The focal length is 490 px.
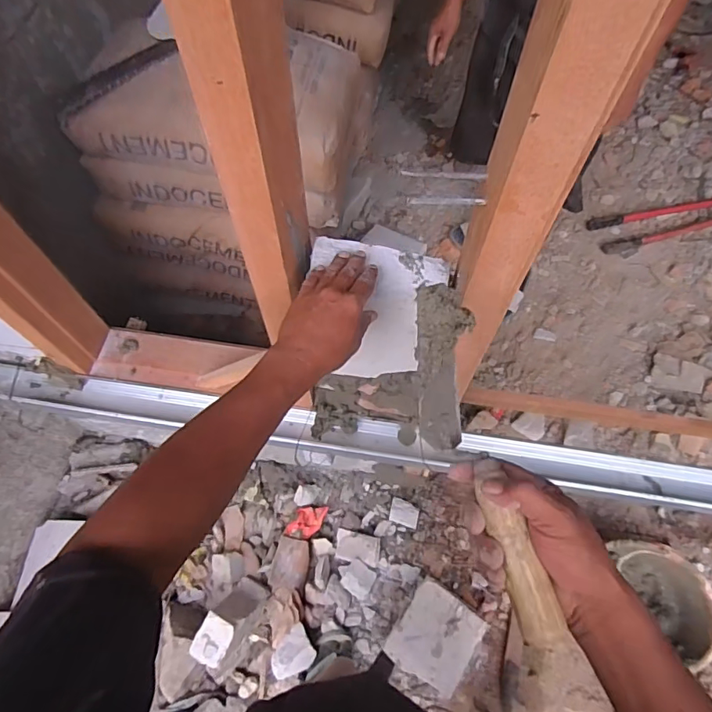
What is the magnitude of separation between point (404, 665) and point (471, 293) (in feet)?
3.19

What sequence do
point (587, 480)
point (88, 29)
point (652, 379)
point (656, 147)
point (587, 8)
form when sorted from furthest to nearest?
point (656, 147) → point (652, 379) → point (88, 29) → point (587, 480) → point (587, 8)

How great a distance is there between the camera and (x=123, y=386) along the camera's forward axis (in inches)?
37.63

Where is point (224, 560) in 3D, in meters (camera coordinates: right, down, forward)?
(-0.332, 0.515, 1.238)

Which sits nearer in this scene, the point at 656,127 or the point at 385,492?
the point at 385,492

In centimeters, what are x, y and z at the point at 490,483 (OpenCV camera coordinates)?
(10.5, 9.9, 38.2)

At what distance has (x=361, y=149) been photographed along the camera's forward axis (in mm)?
1631

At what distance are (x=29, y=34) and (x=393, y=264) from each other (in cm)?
94.0

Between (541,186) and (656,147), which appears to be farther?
(656,147)

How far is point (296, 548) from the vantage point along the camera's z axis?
1.25 m

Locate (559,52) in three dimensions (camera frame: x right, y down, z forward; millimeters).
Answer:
(123, -182, 296)

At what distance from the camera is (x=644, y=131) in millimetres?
1853

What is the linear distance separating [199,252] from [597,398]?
1173 mm

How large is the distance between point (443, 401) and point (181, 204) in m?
0.89

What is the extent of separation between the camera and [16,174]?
0.99 meters

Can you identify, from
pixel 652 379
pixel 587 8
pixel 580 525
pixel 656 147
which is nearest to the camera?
pixel 587 8

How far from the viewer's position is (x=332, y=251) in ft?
1.94

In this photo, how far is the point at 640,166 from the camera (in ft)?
5.88

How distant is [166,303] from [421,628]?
106.8 cm

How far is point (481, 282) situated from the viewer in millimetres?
502

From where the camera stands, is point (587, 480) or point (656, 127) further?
point (656, 127)

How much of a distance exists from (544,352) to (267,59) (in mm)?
1301

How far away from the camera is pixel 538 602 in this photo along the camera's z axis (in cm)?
35.4
